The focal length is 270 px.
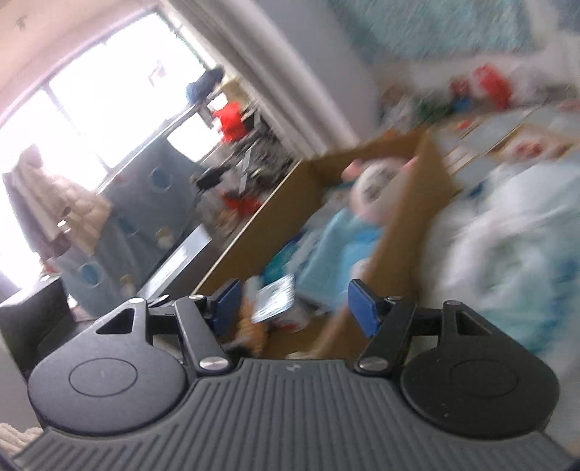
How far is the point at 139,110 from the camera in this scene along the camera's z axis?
2.269 m

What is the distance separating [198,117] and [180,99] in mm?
313

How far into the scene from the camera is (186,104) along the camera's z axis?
2.481 metres

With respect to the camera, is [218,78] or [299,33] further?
[218,78]

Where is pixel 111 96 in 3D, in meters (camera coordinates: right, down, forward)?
(-1.872, -1.297, 2.072)

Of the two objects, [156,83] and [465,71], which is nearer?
[465,71]

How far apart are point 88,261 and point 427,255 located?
251.1 cm

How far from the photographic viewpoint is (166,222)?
2248 millimetres

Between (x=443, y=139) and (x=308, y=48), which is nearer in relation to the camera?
(x=443, y=139)

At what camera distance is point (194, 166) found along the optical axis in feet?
7.916

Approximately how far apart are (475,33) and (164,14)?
3.002 m

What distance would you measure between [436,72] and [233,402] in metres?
1.958

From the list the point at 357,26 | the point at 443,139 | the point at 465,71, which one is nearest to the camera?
the point at 443,139

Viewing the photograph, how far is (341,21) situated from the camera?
150.4 centimetres

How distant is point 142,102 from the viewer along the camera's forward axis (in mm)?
2274

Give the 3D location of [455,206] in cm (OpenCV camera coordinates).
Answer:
(17.2, -1.8, 25.4)

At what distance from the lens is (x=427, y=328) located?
0.081 meters

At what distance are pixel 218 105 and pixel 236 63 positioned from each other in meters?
1.207

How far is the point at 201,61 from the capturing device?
8.253ft

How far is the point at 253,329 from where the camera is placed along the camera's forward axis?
365 mm

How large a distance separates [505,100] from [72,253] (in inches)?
132.68

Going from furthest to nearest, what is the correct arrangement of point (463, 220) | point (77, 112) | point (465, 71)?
point (77, 112)
point (465, 71)
point (463, 220)

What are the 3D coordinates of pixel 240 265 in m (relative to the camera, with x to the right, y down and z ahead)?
(-0.092, 0.071, 0.450)
